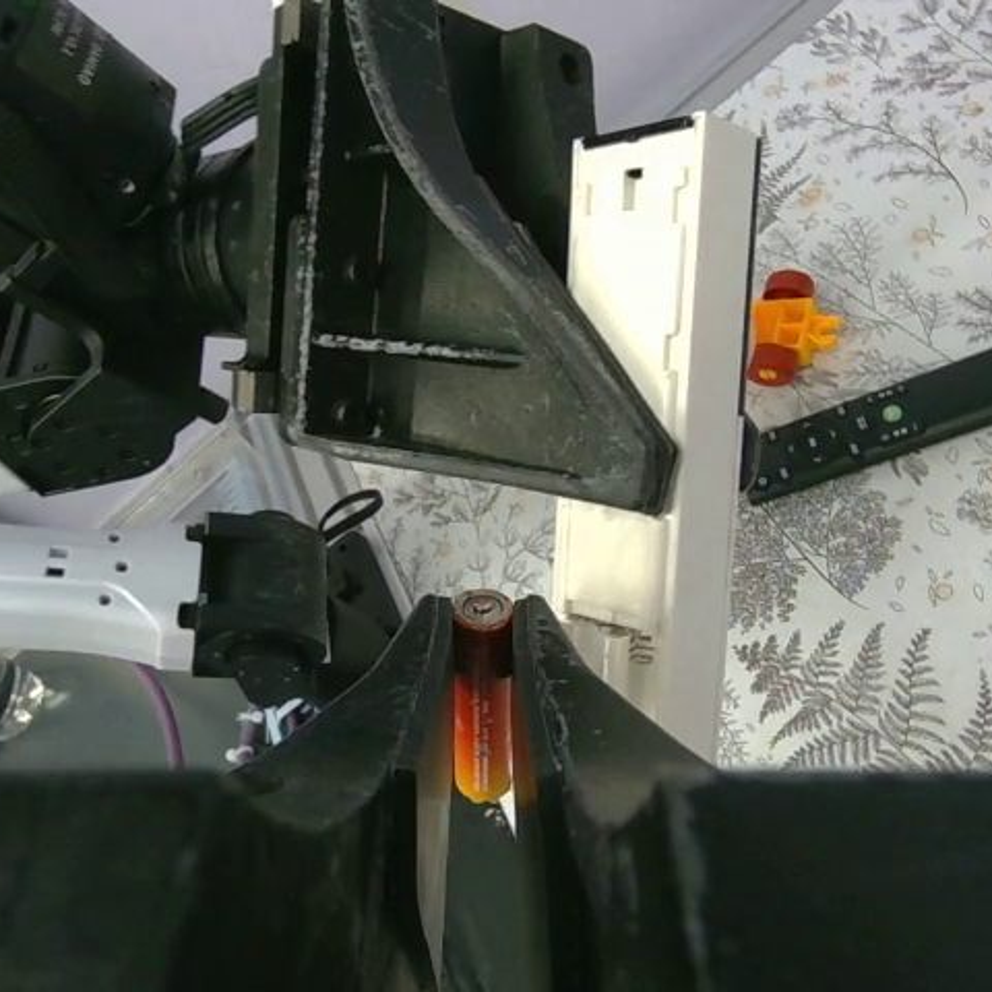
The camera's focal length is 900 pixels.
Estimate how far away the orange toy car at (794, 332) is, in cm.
51.2
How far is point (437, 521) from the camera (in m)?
0.591
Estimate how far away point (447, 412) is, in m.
0.183
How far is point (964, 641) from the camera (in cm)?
39.2
